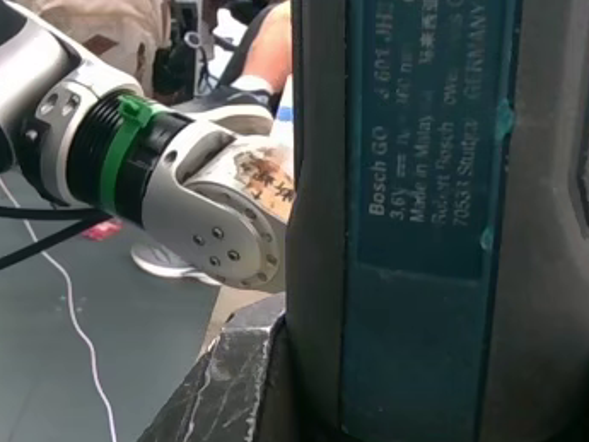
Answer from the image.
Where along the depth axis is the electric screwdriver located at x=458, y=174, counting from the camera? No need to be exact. 61 millimetres
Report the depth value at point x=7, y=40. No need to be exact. 308 millimetres
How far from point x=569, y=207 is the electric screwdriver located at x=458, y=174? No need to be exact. 12 millimetres
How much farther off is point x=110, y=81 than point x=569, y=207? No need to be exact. 252 millimetres
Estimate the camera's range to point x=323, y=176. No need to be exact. 67 millimetres
